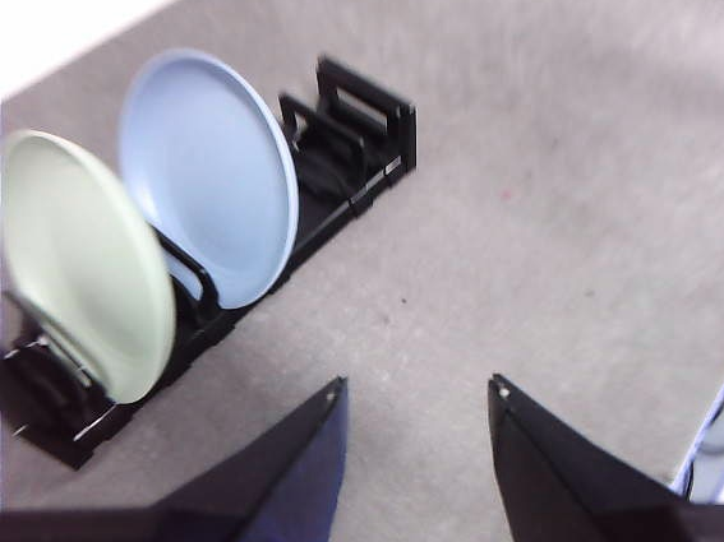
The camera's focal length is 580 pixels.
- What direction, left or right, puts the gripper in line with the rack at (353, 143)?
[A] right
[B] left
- B
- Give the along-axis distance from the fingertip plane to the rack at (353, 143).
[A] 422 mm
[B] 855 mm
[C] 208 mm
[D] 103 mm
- A
